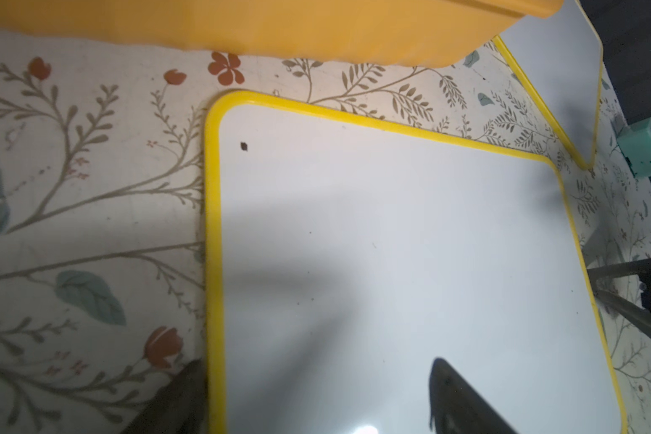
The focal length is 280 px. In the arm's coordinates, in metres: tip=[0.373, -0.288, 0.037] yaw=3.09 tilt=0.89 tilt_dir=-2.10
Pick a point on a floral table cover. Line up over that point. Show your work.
Floral table cover: at (60, 290)
Spot straight below the gripper: (289, 363)
Offset right in the picture ≈ -0.076 m
Offset up in the picture ≈ 0.025 m
Picture right, in the arm's axes = (cos(yaw), sin(yaw)) = (cos(3.09), sin(3.09)) = (-0.999, 0.052)
Picture up, in the arm's axes = (-sin(yaw), cos(yaw)) = (-0.052, -0.999)
Move = offset right · picture right + offset up · picture up = -0.076 · (-0.999, 0.052) + 0.025 · (-0.052, -0.999) = (0.075, -0.029) m
New position = tip + move = (0.373, -0.288) + (0.075, -0.029) = (0.448, -0.317) m
Length of the move = √(0.075² + (-0.029)²) = 0.080 m
Already lined up (within 0.02 m)? 0.080 ≥ 0.02, so no
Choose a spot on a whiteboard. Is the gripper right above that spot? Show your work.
Whiteboard: at (393, 251)
Spot straight below the gripper: (289, 363)
Offset right in the picture ≈ 0.058 m
Offset up in the picture ≈ 0.047 m
Picture right, in the arm's axes = (cos(yaw), sin(yaw)) = (cos(3.09), sin(3.09)) = (-0.999, 0.052)
Picture up, in the arm's axes = (-sin(yaw), cos(yaw)) = (-0.052, -0.999)
Move = offset right · picture right + offset up · picture up = 0.058 · (-0.999, 0.052) + 0.047 · (-0.052, -0.999) = (-0.060, -0.044) m
New position = tip + move = (0.373, -0.288) + (-0.060, -0.044) = (0.313, -0.332) m
Length of the move = √((-0.060)² + (-0.044)²) = 0.074 m
Lined up (within 0.02 m)? 0.074 ≥ 0.02, so no
